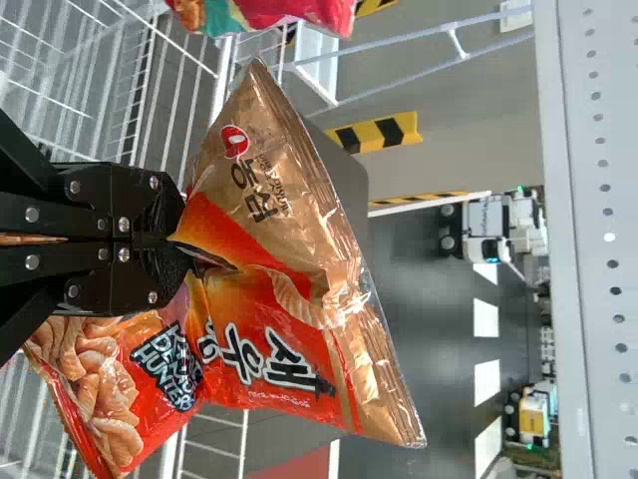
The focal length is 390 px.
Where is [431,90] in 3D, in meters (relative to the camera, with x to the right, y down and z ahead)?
(0.400, -0.546, 1.453)

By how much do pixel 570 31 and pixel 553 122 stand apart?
6.9cm

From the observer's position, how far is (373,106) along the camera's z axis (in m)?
1.581

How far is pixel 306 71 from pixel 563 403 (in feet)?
4.644

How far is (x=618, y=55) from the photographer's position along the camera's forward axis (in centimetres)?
25.5

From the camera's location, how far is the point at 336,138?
164.6cm

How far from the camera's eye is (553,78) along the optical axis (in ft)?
0.892

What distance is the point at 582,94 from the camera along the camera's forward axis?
261 mm

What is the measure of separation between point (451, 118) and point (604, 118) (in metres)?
1.229

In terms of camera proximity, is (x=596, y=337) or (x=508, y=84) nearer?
(x=596, y=337)

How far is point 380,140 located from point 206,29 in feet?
3.849

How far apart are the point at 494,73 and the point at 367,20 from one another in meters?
0.666

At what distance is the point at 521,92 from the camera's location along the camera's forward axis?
1.278 meters

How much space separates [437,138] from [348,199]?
581mm

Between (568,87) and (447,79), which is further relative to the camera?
(447,79)

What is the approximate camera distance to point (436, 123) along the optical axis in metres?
1.429

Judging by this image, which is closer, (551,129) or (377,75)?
(551,129)

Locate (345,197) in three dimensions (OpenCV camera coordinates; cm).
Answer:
(6.2, -11.3, 110.6)

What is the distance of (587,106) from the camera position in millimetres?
258

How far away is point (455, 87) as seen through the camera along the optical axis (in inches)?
55.31

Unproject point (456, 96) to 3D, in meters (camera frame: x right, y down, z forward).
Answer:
(0.474, -0.505, 1.398)
